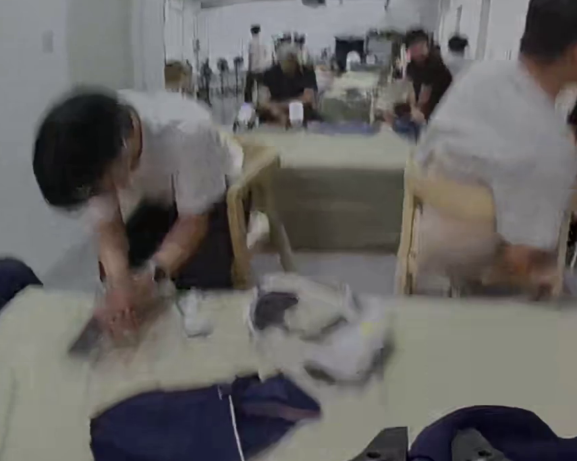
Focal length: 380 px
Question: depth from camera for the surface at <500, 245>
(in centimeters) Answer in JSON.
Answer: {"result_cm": 84.6}

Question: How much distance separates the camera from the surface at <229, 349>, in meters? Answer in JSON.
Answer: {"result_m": 0.759}

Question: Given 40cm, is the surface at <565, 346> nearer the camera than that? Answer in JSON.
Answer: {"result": false}

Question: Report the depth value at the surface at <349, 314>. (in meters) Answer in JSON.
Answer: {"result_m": 0.668}

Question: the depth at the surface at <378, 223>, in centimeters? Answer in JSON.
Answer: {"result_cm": 184.6}

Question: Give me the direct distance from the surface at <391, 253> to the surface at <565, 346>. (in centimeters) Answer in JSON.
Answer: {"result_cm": 131.9}

